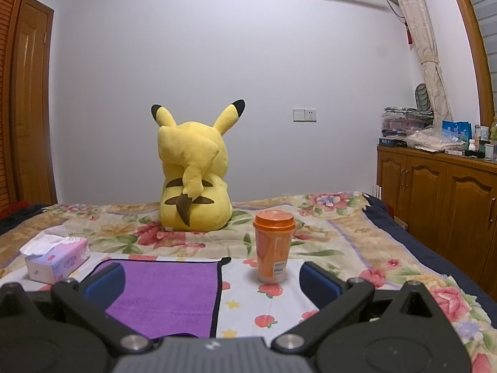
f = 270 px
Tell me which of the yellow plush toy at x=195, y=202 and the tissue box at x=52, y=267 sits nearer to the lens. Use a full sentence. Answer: From the camera's viewpoint, the closer of the yellow plush toy at x=195, y=202 and the tissue box at x=52, y=267 is the tissue box.
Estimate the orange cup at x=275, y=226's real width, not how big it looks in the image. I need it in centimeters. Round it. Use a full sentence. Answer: The width across the orange cup at x=275, y=226 works out to 7cm.
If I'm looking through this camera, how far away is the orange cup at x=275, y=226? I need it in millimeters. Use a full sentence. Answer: The range from the camera to the orange cup at x=275, y=226 is 475mm.
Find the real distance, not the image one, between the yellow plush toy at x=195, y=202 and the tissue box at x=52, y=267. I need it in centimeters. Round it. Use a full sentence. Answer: The vector from the yellow plush toy at x=195, y=202 to the tissue box at x=52, y=267 has a length of 47cm.
